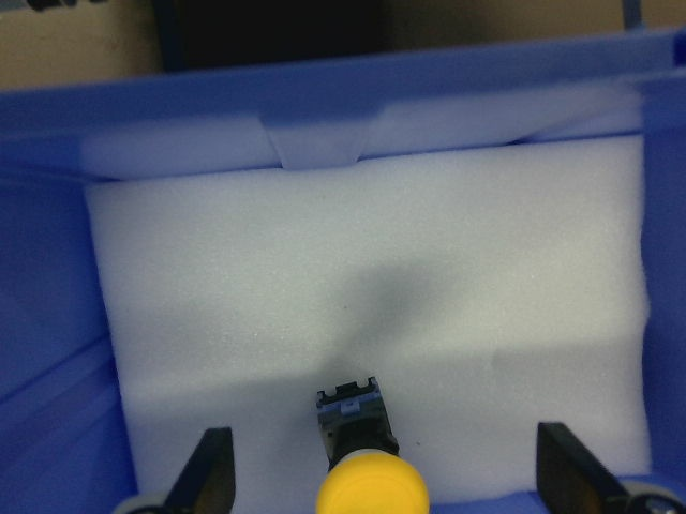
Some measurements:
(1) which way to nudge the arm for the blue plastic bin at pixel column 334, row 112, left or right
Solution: left
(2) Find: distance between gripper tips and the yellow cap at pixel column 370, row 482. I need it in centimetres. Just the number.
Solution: 1.7
